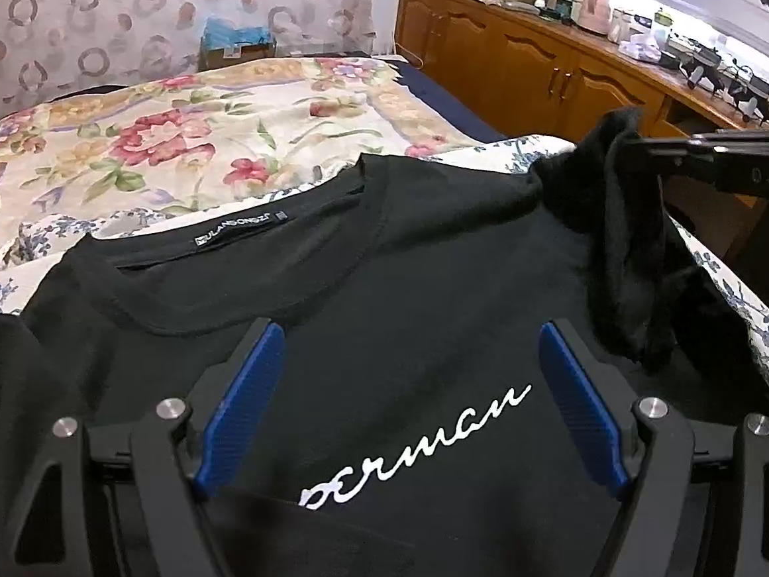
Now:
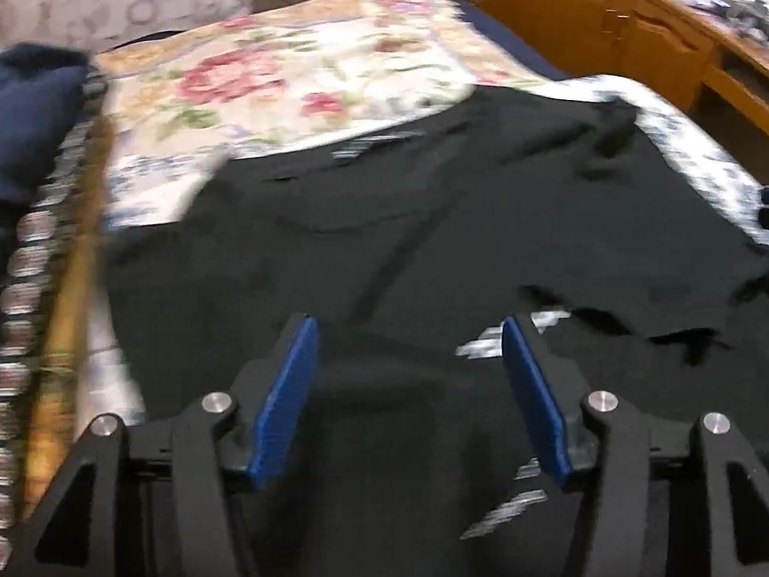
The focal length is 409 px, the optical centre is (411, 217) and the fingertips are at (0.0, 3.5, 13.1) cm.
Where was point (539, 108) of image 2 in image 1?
[441, 179]
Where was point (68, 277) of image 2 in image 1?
out of view
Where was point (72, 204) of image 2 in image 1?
out of view
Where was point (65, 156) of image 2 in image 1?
out of view
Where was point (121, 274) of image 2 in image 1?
out of view
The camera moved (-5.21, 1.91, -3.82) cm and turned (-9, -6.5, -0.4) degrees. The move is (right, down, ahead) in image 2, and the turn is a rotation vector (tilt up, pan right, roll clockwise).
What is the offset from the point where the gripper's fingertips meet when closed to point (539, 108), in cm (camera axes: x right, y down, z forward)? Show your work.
Match in image 1: (441, 179)
Lens distortion: too large to triangulate
Estimated depth ≈ 31.5 cm
Right of the camera ≈ 10.5 cm
Down from the camera ≈ -9.0 cm
Offset = (right, down, depth) - fingertips = (10.5, -9.0, 31.5) - (0.0, 3.5, 13.1) = (10.5, -12.5, 18.4) cm
Would the fingertips close on that exact spot? no
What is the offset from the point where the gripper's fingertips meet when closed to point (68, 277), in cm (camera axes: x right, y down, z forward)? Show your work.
Match in image 1: out of view, so can't triangulate
Estimated depth ≈ 15.5 cm
Right of the camera ≈ -17.9 cm
Down from the camera ≈ 3.1 cm
Offset = (right, down, depth) - fingertips = (-17.9, 3.1, 15.5) - (0.0, 3.5, 13.1) = (-17.9, -0.4, 2.4) cm
Would the fingertips close on that exact spot? no
